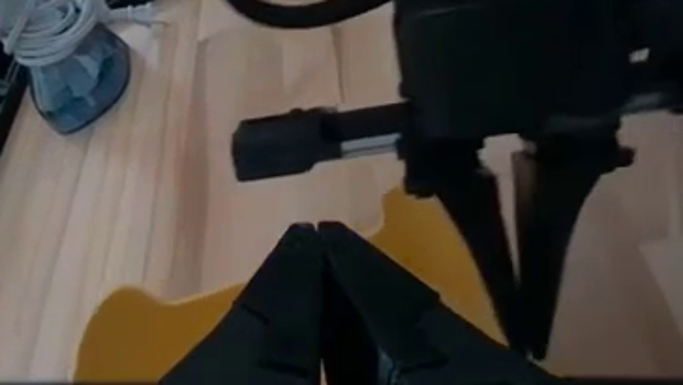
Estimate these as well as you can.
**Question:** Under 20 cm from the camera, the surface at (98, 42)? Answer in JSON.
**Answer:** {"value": false}

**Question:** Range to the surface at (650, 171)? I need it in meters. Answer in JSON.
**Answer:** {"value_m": 0.33}

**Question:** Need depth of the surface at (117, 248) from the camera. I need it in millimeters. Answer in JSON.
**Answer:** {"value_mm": 455}

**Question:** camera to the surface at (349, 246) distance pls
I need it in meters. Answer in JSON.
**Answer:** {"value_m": 0.09}

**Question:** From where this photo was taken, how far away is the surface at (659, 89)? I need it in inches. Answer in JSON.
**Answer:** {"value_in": 8}

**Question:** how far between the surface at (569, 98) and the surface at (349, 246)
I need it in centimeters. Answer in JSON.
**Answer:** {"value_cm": 9}

